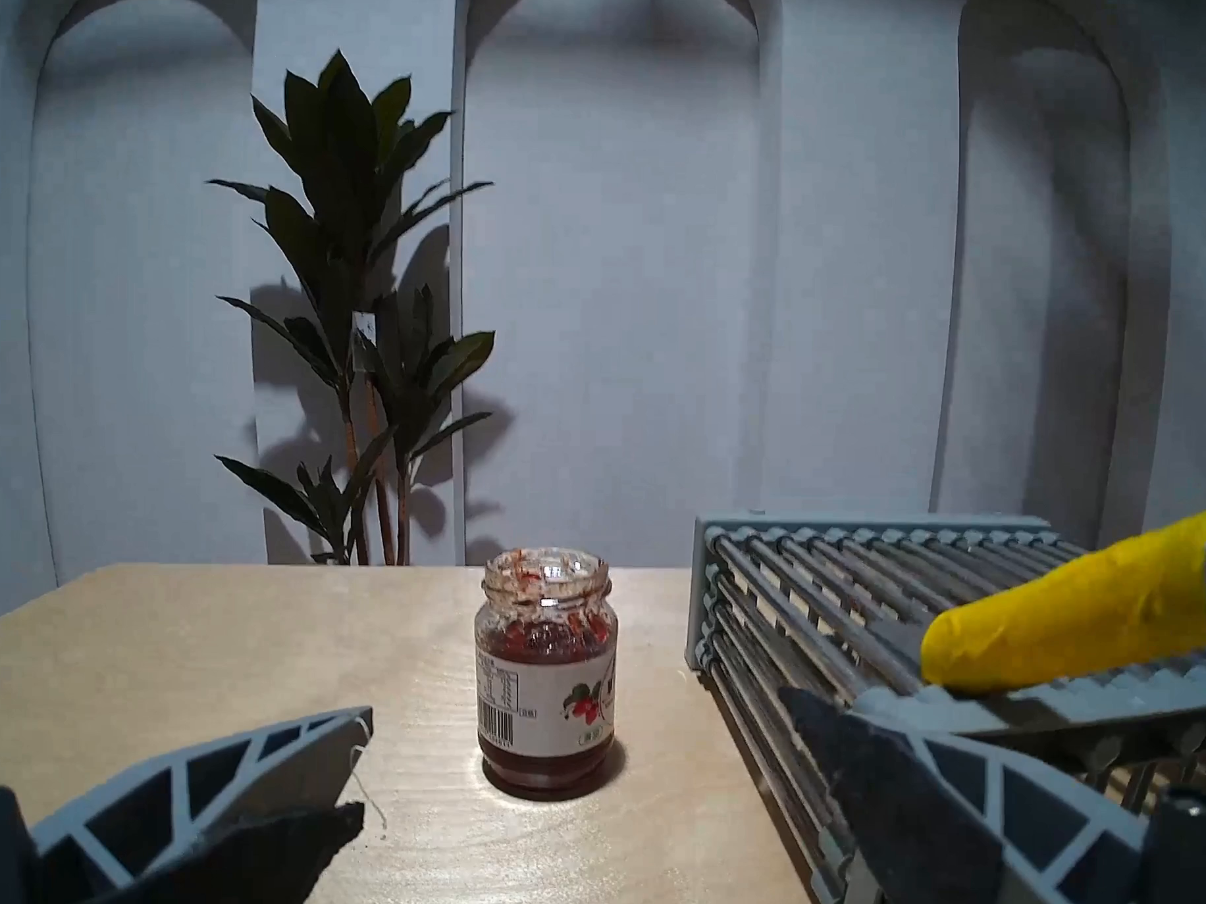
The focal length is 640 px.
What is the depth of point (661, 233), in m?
1.692
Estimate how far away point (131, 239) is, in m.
1.565
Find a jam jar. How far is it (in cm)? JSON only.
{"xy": [544, 624], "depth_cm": 23.7}
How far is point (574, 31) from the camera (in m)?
1.550
